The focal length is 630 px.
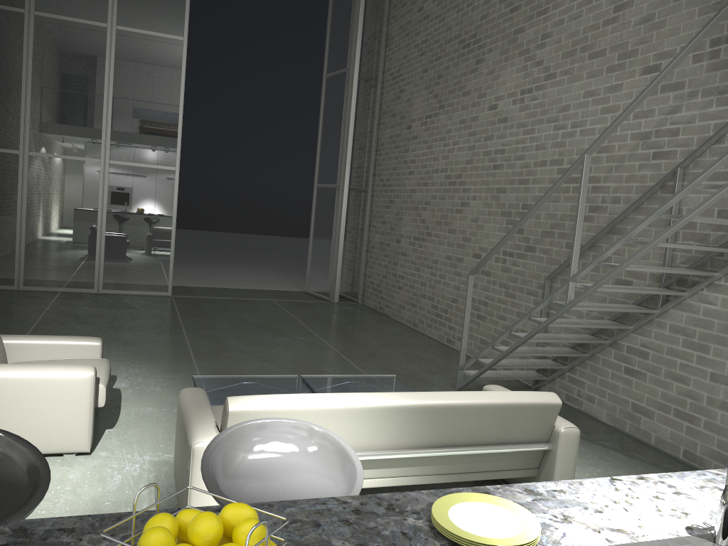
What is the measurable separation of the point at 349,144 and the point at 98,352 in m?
7.04

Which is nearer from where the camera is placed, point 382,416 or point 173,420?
point 382,416

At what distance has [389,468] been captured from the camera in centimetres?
323

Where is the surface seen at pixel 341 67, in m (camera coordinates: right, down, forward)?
(-0.39, -3.55, 10.88)

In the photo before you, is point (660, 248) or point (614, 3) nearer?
point (660, 248)

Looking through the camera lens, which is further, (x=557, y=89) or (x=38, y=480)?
(x=557, y=89)

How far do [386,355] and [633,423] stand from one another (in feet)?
9.47

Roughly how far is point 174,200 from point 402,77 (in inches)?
161

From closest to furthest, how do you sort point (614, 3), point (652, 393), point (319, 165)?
point (652, 393)
point (614, 3)
point (319, 165)

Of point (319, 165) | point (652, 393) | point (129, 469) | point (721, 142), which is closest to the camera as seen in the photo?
point (129, 469)

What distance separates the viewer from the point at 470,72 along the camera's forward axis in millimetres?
7938

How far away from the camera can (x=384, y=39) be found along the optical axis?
10706 mm

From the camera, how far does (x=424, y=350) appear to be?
7.70m

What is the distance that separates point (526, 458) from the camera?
11.5 feet

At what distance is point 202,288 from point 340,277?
2500 mm

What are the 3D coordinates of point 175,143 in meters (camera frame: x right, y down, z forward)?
(-2.92, -2.02, 9.80)

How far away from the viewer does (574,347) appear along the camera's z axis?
5756mm

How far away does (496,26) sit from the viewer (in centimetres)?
740

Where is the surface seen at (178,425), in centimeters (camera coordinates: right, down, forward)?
(-97, 80, 330)

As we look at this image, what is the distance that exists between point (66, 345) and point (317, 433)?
3.08 metres

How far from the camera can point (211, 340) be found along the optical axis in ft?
23.4

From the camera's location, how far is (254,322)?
334 inches

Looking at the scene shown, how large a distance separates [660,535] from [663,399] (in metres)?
3.89
